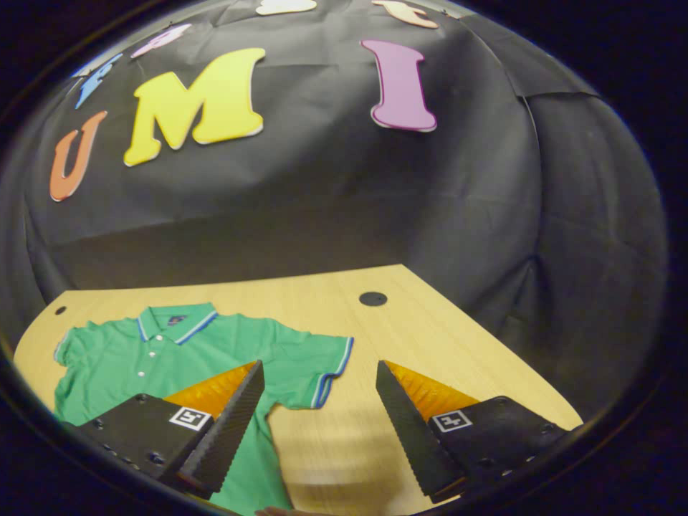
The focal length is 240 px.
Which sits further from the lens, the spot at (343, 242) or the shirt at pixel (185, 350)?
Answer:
the spot at (343, 242)
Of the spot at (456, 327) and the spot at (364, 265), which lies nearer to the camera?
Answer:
the spot at (456, 327)
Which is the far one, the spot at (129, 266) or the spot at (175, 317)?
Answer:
the spot at (129, 266)
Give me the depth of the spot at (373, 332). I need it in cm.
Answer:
33.7cm
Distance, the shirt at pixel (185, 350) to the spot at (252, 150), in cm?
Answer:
40.7cm
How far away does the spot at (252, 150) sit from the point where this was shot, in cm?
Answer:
36.4cm
